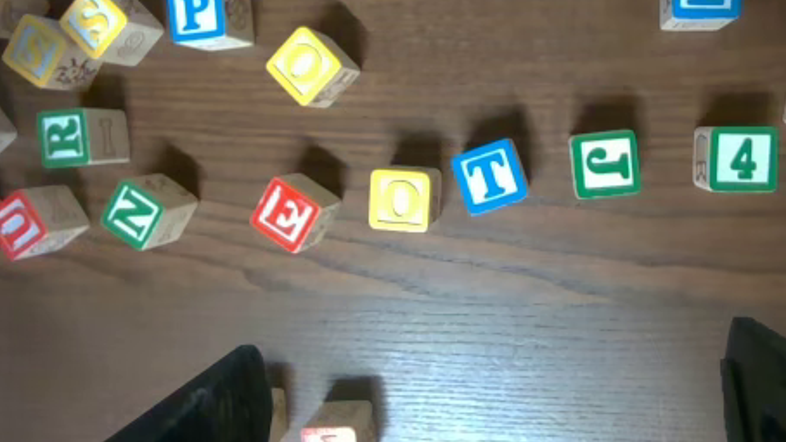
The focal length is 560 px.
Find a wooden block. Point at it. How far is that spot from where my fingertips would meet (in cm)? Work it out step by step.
Where the fingertips would meet: at (477, 379), depth ~ 9.5 cm
Wooden block: at (151, 207), depth ~ 29.6 cm
Ahead = object depth - fingertip depth = 29.6 - 9.5 = 20.1 cm
Right of the fingertips ~ -17.4 cm
Down from the fingertips ~ -1.6 cm
Distance = sqrt(ahead**2 + right**2 + down**2) = sqrt(20.1**2 + (-17.4)**2 + (-1.6)**2) = 26.6 cm
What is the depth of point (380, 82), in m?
0.308
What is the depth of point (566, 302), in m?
0.303
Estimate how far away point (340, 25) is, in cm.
30.8
